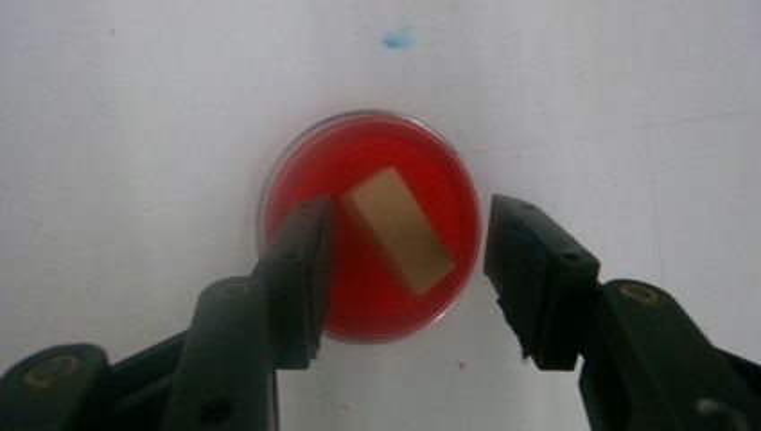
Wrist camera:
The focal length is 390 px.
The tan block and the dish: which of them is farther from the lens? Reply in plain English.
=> Checking the tan block against the dish, the farther from the camera turns out to be the dish.
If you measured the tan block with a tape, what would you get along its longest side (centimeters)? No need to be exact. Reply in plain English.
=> Judging from the image, the tan block is about 4 cm long.
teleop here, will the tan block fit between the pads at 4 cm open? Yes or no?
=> yes
